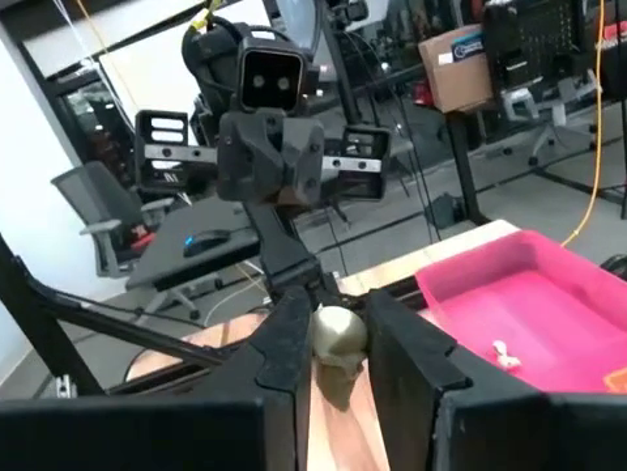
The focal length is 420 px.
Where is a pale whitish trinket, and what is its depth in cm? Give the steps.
Pixel: (336, 332)
Edges: (323, 364), (351, 312)
Size in the image = sqrt((351 - 323)^2 + (364 - 312)^2) = 59 px
Real size: about 1.4 cm
Distance = focal length * real size / size in the image = 420 * 1.4 / 59 = 10.0 cm
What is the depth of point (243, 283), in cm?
299.1
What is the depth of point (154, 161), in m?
0.300
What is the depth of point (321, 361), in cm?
9.9
